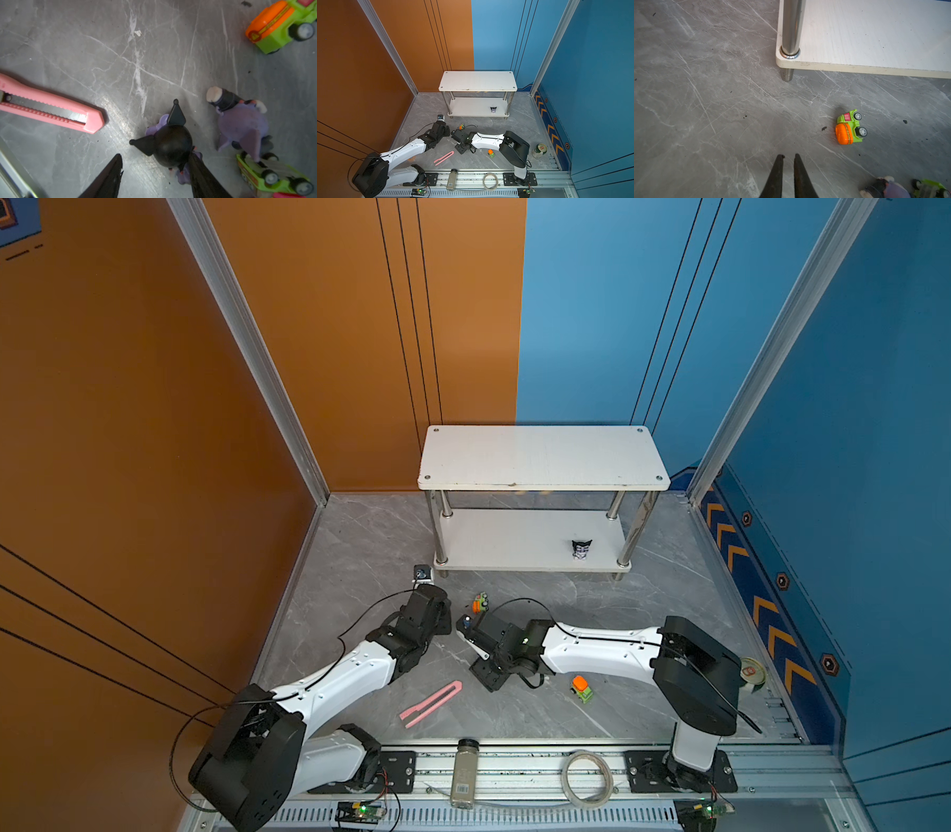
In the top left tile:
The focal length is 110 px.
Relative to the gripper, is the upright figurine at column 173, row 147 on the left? no
